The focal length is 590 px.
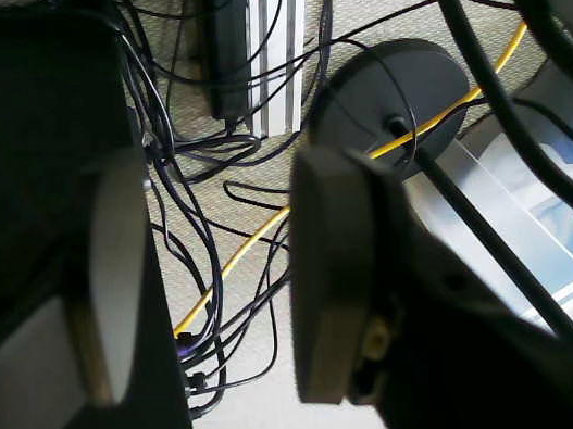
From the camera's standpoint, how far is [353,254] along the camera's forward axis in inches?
3.59

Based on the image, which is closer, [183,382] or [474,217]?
[183,382]

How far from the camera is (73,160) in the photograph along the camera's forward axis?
0.394 meters

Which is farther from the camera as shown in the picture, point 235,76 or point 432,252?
point 235,76

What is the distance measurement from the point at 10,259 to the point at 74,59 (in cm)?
45.5

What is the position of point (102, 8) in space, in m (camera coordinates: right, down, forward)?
(-0.182, -0.204, 0.573)

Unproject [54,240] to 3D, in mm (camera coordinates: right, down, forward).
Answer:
(-36, 4, 88)

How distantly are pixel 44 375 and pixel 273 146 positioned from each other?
0.661 m

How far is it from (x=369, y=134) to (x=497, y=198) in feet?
0.659

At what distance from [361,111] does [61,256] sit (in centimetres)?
67.5

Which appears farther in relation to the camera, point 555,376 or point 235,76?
point 235,76

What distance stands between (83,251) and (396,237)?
4.8 cm

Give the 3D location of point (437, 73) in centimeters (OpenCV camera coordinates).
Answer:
(18.3, -17.4, 75.1)

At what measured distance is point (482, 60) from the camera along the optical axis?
0.231 meters

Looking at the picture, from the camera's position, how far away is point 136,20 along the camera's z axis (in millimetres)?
608

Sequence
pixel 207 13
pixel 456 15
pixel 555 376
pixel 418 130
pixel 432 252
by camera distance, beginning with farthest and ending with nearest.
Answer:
1. pixel 418 130
2. pixel 207 13
3. pixel 456 15
4. pixel 432 252
5. pixel 555 376

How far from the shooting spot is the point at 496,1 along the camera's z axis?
0.756m

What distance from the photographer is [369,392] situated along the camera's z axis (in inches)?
3.93

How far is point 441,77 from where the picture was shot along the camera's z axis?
75.6 centimetres

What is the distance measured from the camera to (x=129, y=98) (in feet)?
1.558

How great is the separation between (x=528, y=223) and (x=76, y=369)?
770mm

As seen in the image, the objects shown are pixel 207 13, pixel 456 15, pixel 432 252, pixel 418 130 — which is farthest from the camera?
pixel 418 130

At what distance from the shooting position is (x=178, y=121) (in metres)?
0.680
